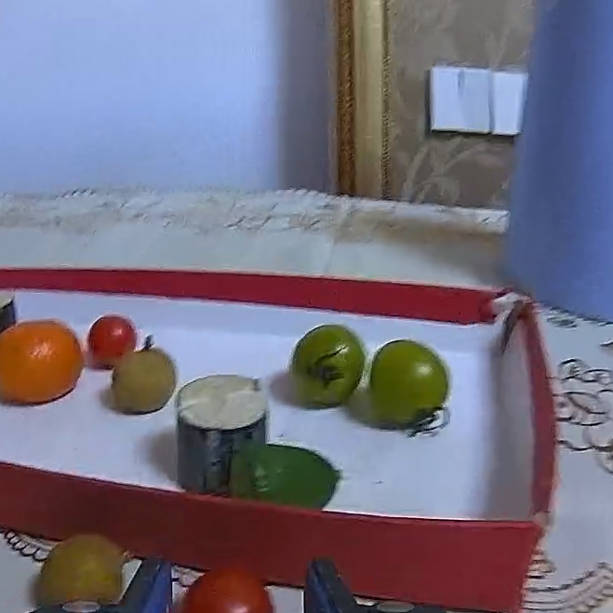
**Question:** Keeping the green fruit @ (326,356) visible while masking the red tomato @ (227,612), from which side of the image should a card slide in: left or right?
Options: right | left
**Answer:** left

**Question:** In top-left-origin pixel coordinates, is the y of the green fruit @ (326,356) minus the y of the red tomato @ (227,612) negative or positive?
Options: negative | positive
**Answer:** negative

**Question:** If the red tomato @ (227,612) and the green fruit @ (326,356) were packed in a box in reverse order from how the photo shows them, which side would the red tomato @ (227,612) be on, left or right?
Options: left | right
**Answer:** right

